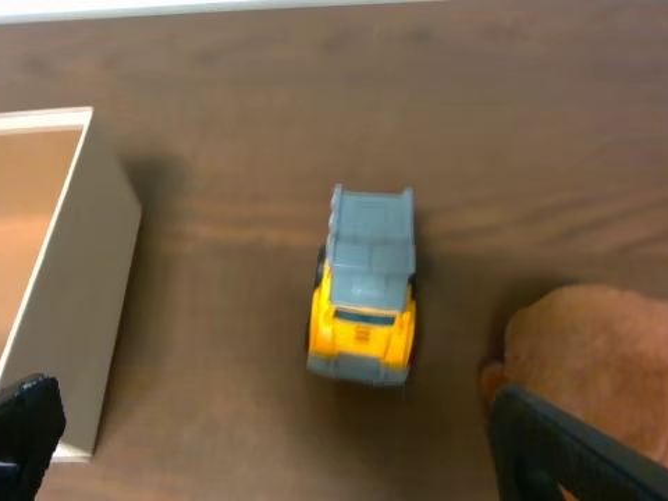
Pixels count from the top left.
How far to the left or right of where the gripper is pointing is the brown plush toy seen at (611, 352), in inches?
right 5.8

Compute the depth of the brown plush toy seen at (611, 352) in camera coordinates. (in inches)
7.5

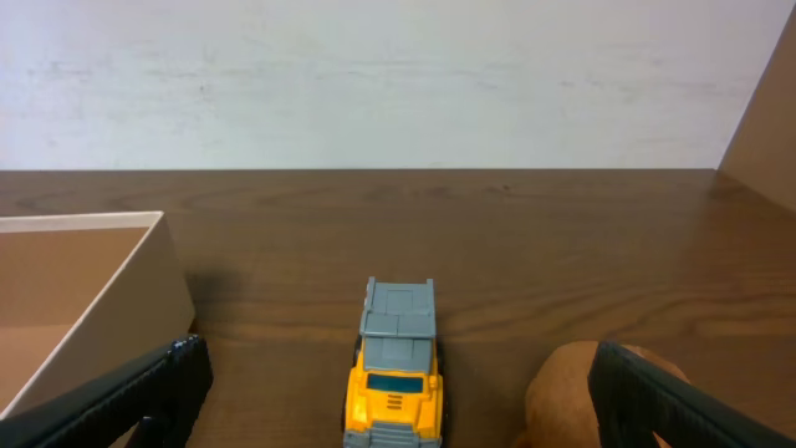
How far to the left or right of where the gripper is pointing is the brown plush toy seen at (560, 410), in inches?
right 3.3

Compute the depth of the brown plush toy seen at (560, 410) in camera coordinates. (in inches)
8.1

